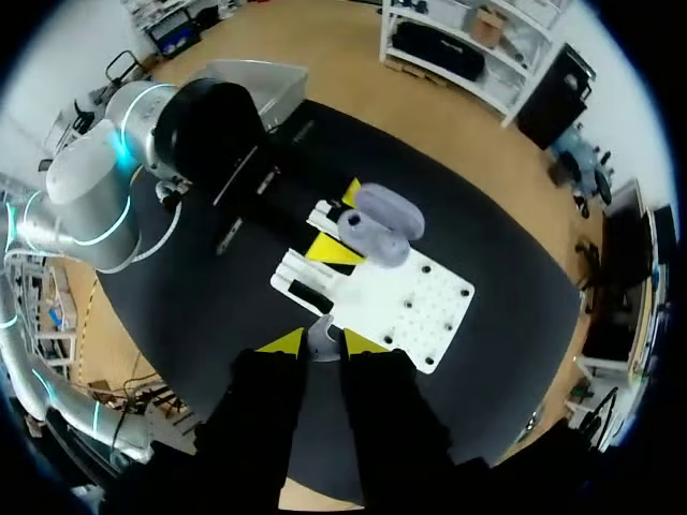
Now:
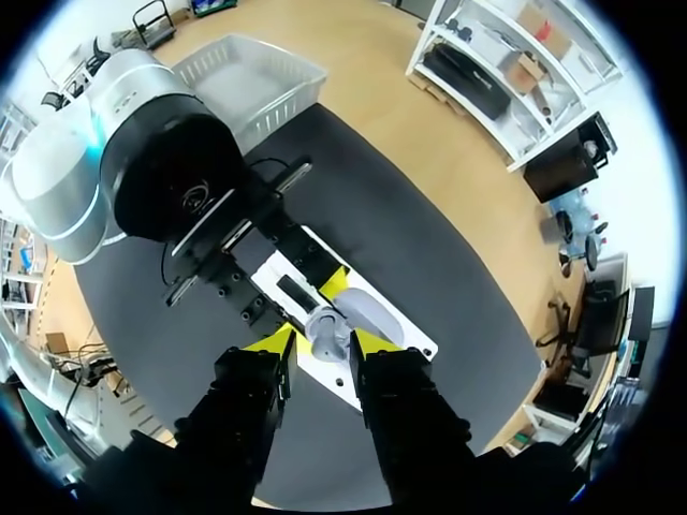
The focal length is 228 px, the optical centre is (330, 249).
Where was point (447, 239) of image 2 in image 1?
[456, 187]
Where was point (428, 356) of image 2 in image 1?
[466, 297]
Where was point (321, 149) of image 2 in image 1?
[322, 136]
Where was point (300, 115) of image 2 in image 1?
[294, 113]
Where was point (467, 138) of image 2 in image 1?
[455, 106]
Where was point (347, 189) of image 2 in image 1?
[354, 163]
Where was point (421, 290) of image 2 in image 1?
[446, 237]
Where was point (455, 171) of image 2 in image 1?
[453, 139]
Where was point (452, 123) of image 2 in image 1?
[437, 95]
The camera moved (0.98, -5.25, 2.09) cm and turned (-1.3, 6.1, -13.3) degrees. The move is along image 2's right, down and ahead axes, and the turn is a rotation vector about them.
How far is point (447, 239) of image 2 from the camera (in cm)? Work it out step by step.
In image 1: (456, 187)
Lens distortion: too large to triangulate
Depth ≈ 35.8 cm
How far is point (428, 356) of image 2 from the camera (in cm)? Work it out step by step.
In image 1: (466, 297)
Lens distortion: too large to triangulate
Depth ≈ 31.6 cm
